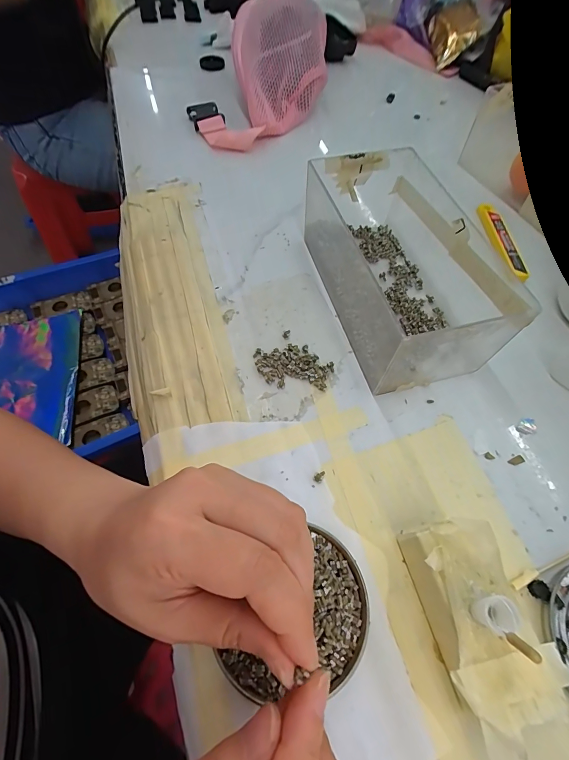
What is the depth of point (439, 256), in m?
0.23
